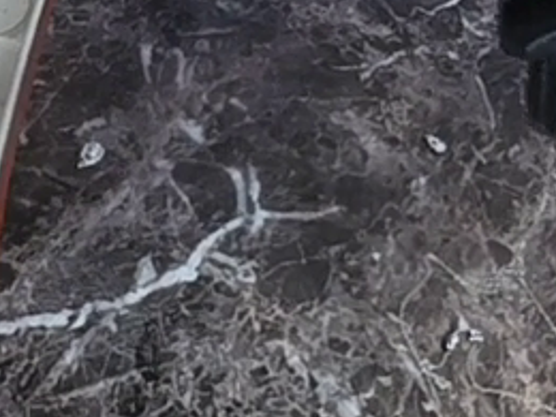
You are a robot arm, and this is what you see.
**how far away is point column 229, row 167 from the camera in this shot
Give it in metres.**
0.322 metres.

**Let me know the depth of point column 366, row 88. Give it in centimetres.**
39.0 centimetres.

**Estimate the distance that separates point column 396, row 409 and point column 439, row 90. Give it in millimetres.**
201 millimetres.

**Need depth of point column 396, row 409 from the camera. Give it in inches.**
11.6 inches.

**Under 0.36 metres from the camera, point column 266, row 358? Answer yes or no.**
Yes.

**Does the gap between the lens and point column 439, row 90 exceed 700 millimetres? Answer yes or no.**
No.

